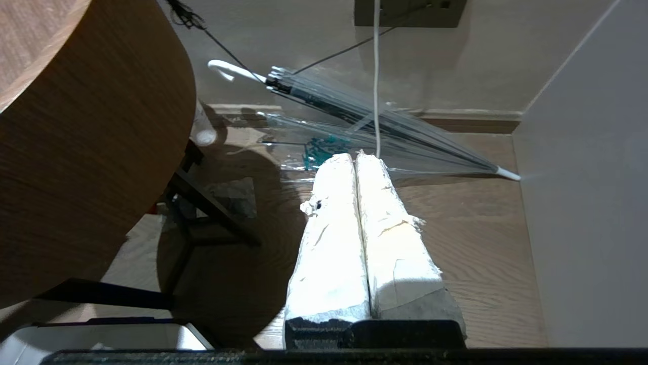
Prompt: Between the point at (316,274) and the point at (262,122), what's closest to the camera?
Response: The point at (316,274)

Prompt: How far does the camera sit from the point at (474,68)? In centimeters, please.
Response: 64.5 cm

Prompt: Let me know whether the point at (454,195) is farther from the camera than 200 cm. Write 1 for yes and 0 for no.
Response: 0

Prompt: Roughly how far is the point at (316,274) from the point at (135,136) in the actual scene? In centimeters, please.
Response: 25.6 cm

